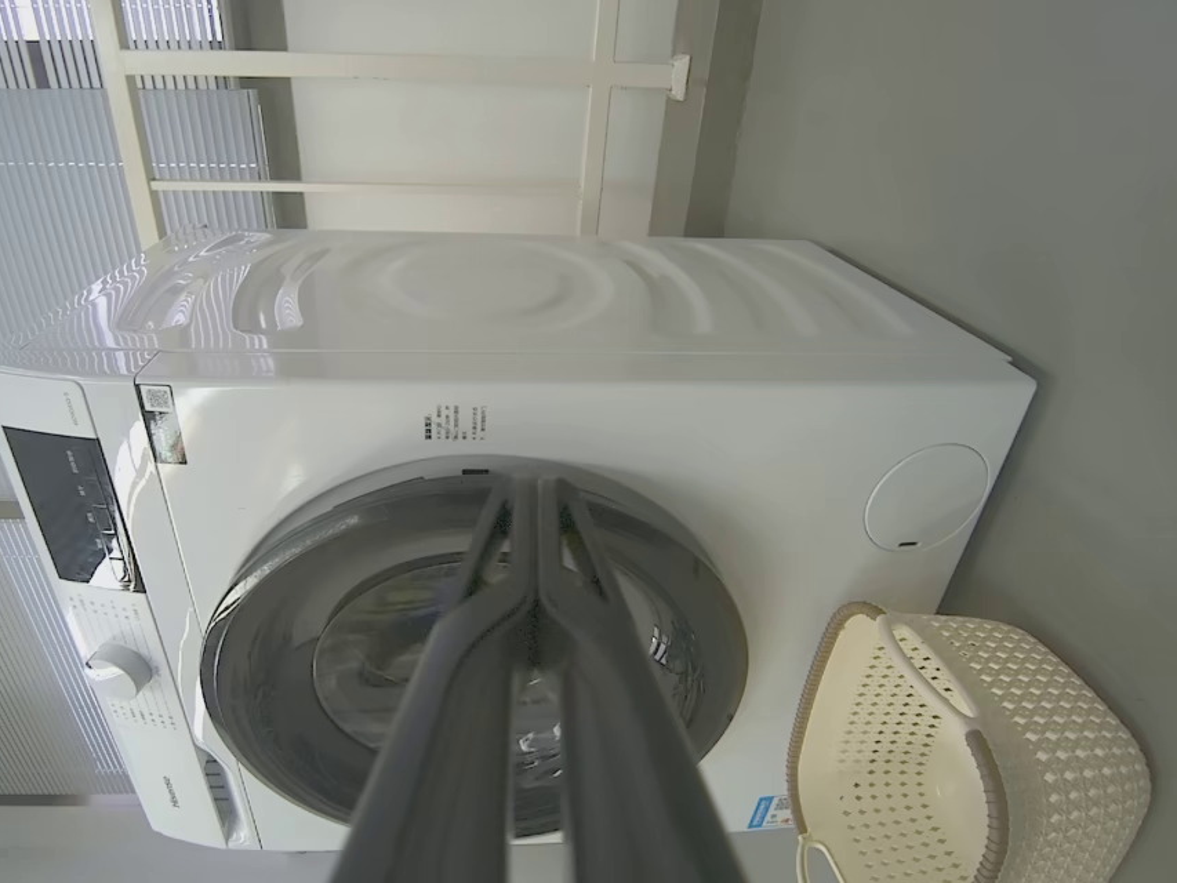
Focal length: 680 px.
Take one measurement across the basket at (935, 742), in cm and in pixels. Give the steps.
Real size ≈ 26.5 cm
Edges: (791, 742), (1136, 742)
Apparent size = 1136 - 791 = 345 px
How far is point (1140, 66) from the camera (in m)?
0.41
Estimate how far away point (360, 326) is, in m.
0.53
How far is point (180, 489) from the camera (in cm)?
49.0
